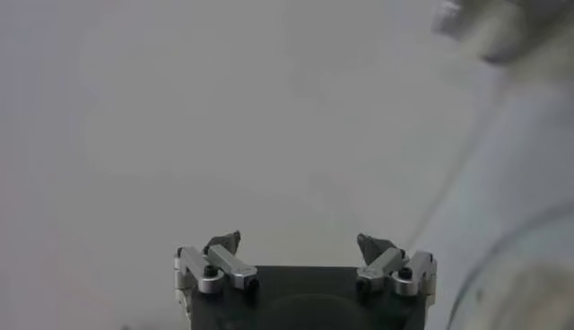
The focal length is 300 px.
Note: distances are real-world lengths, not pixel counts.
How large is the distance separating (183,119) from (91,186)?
0.884 ft

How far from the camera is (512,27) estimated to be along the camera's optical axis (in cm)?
26.8

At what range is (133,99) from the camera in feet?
2.189

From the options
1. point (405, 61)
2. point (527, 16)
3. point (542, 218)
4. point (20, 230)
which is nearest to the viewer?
point (527, 16)

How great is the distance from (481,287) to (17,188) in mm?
952

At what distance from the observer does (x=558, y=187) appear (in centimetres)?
34.3

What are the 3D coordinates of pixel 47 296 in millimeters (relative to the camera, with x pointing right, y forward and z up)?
(-573, 696, -310)

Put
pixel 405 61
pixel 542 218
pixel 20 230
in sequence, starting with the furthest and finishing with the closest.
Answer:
pixel 20 230, pixel 405 61, pixel 542 218

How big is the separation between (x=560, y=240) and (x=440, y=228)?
237mm

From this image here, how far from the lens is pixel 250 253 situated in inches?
25.91

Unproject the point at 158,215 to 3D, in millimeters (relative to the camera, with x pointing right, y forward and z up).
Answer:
(-297, 670, -113)

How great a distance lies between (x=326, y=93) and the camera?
63.8 cm

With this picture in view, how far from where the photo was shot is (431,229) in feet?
1.878

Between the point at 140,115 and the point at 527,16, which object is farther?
the point at 140,115

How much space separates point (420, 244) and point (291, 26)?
527 mm

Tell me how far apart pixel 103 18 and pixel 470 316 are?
88.7 cm

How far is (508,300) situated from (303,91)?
491 mm

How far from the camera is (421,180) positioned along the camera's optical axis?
62.9 cm

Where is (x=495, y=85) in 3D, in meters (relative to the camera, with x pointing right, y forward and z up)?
(0.431, 0.608, 0.168)

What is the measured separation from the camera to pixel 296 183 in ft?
2.123

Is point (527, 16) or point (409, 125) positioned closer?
point (527, 16)

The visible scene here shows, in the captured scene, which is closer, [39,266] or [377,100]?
[377,100]

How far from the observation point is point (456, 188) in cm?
56.3
